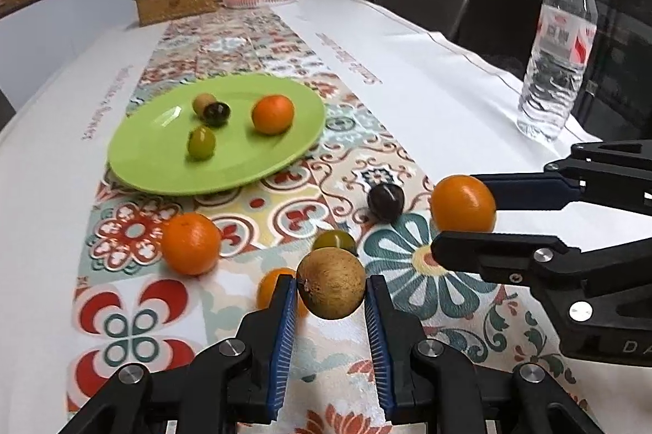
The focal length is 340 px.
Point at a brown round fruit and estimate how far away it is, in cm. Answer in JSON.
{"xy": [331, 285], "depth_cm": 11.2}
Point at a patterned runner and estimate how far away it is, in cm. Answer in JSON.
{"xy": [245, 210], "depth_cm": 24.9}
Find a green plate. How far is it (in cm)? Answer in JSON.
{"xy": [153, 175], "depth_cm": 25.6}
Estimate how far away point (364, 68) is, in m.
0.47
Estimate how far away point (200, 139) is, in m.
0.27
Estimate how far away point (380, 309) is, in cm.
10.0
